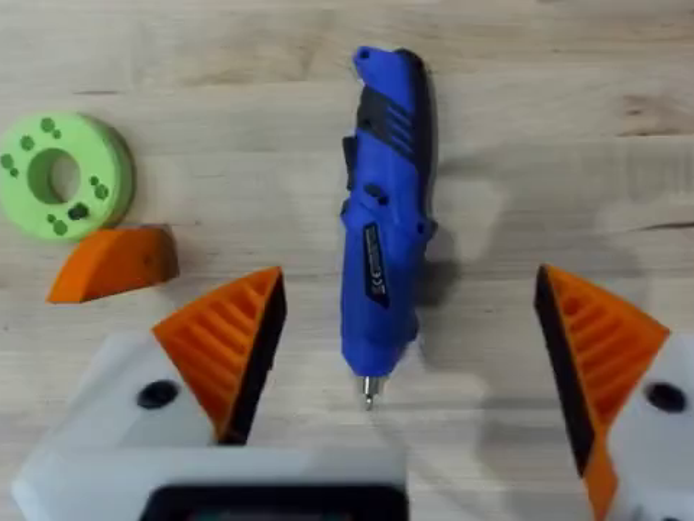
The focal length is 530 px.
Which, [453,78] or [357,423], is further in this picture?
[357,423]

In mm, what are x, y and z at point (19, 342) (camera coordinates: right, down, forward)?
(-237, 60, 412)

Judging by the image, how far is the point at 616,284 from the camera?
1.093ft

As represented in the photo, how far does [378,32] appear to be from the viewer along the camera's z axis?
0.35 m

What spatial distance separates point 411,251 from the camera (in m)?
0.32

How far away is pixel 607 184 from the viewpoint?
32.9 centimetres

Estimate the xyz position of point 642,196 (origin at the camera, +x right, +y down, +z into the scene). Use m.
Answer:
(0.192, -0.042, 0.326)

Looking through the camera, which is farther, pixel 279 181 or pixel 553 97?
pixel 279 181

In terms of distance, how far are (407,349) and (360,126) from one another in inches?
5.97

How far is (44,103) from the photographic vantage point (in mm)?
393

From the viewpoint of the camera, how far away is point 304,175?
0.36 m

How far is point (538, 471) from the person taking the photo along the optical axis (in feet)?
1.16

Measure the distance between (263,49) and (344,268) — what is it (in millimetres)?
160

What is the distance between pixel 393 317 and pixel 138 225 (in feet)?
0.65

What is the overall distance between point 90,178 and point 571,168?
31.9 centimetres

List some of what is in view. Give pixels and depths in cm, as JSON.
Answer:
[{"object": "lime-green disc", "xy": [62, 172], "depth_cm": 39.1}, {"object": "blue screwdriver", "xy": [385, 217], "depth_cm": 31.6}]

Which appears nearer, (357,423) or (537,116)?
(537,116)

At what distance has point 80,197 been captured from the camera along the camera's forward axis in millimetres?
371
